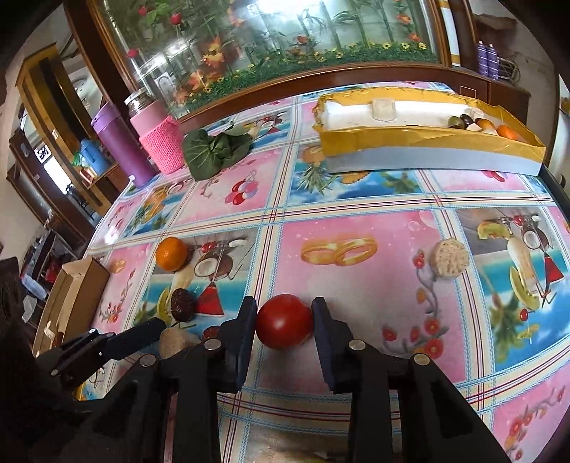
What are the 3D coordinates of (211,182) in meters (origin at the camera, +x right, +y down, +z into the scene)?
(-0.098, -0.087, 0.283)

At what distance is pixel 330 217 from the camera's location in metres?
0.172

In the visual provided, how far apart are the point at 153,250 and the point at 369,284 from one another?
23.4cm

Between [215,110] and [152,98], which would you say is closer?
[152,98]

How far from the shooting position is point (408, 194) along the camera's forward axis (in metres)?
0.160

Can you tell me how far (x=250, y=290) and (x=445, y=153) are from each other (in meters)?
0.210

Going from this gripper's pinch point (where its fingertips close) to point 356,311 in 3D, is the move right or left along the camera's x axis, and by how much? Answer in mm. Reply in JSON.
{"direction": "right", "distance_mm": 43}

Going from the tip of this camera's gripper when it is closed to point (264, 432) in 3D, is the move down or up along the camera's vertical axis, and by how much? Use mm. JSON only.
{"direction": "down", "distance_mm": 69}

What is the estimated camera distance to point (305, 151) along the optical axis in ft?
0.829

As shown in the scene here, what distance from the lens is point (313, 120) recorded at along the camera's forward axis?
31.2 cm

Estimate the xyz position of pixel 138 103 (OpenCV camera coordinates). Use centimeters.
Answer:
(-25.8, -25.7, 26.9)

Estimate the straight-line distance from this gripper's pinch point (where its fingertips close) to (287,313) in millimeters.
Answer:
25

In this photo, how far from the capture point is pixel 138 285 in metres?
0.204

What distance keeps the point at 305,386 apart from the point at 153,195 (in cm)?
38.6

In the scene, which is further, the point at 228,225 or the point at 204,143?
the point at 204,143

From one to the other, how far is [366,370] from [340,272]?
0.083m

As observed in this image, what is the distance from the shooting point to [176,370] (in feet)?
0.205

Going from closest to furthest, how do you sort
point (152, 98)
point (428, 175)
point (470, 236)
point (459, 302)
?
1. point (459, 302)
2. point (470, 236)
3. point (428, 175)
4. point (152, 98)

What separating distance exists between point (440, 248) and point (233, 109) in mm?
1245

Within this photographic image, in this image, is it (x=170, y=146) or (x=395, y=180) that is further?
(x=170, y=146)

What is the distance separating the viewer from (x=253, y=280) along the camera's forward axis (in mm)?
159

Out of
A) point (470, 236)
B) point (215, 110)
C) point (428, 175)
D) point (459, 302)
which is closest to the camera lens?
point (459, 302)

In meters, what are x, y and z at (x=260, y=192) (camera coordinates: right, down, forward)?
(-0.022, -0.056, 0.224)

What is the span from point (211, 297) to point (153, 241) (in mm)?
142

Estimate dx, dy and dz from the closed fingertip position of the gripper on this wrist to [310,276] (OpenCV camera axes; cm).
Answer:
(1.8, -1.5, 1.6)

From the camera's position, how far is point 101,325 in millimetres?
186

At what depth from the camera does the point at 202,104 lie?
104.6 cm
